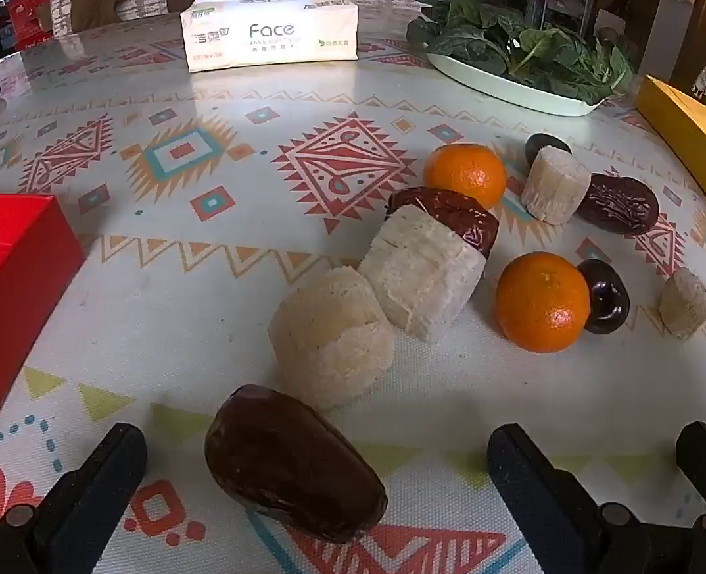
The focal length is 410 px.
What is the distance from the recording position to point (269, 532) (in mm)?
94

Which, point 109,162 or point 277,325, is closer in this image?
point 277,325

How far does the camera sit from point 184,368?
0.124 metres

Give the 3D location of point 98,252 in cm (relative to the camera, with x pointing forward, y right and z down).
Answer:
(15.4, -11.2, -1.7)

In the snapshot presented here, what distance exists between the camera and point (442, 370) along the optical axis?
13.1 cm

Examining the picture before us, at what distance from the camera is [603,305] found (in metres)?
0.130

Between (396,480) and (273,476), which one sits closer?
(273,476)

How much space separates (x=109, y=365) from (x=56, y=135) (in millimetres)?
223

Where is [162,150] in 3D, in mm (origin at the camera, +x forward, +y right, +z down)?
(207, -109, -81)

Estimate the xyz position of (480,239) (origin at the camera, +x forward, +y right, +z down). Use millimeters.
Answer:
(146, 48, -18)

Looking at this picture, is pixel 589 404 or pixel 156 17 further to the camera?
pixel 156 17

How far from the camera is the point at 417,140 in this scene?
22.3 cm

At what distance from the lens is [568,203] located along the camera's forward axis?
170 mm

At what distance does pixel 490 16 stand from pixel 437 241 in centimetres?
26.9

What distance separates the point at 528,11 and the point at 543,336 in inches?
159.37

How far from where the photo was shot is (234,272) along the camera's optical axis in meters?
0.151

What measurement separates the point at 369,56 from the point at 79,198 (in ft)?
0.872

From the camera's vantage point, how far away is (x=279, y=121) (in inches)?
9.00

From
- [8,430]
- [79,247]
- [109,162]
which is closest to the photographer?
[8,430]

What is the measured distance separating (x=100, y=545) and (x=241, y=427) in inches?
1.84

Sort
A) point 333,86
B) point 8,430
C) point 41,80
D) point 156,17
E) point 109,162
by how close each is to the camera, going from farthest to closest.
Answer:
point 156,17
point 41,80
point 333,86
point 109,162
point 8,430

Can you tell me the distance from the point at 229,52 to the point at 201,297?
233mm

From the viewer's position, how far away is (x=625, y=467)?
0.109m
